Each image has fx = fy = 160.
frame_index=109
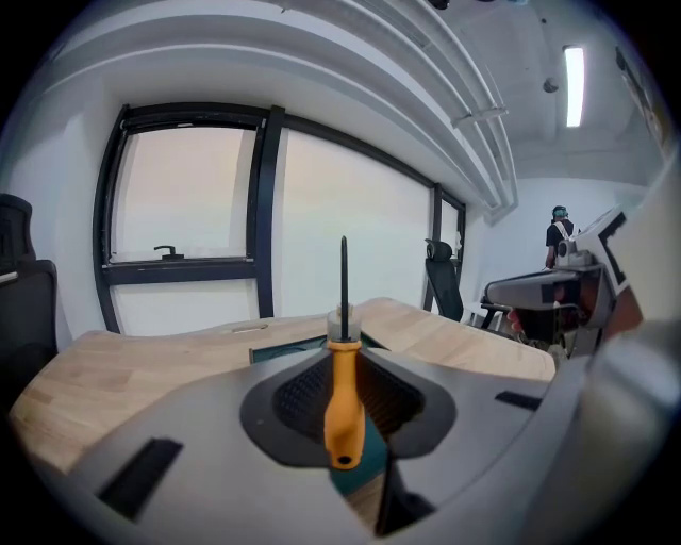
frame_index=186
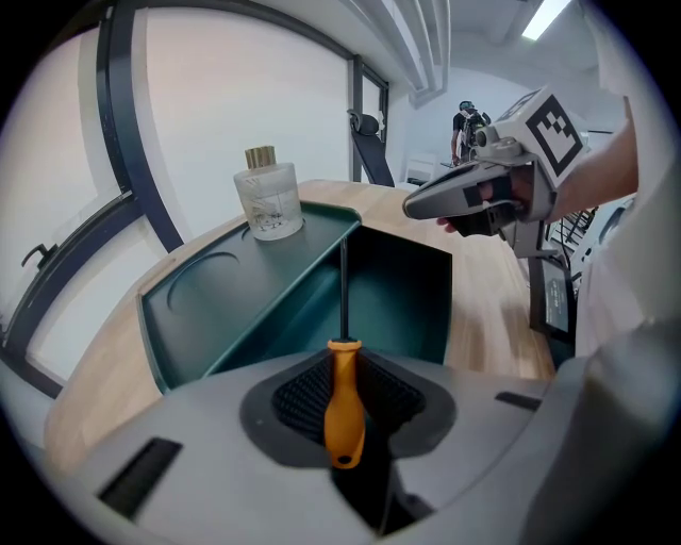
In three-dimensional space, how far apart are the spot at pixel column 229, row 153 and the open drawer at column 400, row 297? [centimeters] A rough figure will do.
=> 89 cm.
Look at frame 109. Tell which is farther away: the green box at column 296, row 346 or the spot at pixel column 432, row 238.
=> The spot at pixel column 432, row 238.
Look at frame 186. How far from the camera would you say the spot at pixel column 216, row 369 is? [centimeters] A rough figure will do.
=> 7 cm.
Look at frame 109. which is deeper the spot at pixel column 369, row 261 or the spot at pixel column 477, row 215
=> The spot at pixel column 477, row 215.
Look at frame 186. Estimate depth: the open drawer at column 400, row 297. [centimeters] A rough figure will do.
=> 19 cm.
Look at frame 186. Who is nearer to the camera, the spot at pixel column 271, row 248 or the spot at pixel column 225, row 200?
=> The spot at pixel column 271, row 248.
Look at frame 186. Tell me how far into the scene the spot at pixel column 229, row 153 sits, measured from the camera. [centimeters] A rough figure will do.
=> 55 cm.
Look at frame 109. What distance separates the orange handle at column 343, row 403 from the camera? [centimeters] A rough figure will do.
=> 10 cm.
